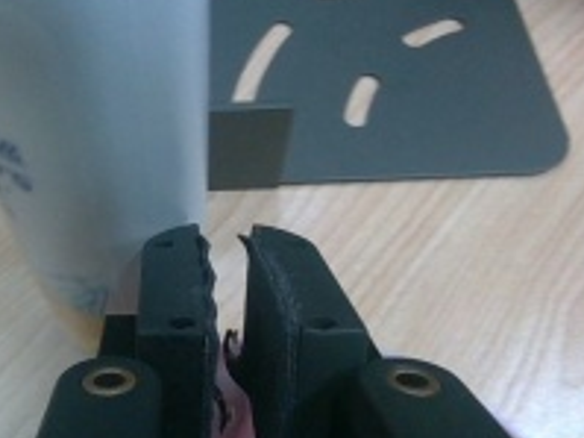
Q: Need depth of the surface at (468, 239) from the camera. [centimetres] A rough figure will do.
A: 22 centimetres
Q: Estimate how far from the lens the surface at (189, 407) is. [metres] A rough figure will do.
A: 0.08 metres
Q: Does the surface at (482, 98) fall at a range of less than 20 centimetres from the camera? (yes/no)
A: No
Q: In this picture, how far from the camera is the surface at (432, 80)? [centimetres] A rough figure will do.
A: 25 centimetres
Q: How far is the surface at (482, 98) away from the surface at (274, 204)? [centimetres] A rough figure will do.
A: 9 centimetres
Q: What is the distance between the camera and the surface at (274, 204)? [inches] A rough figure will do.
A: 8 inches
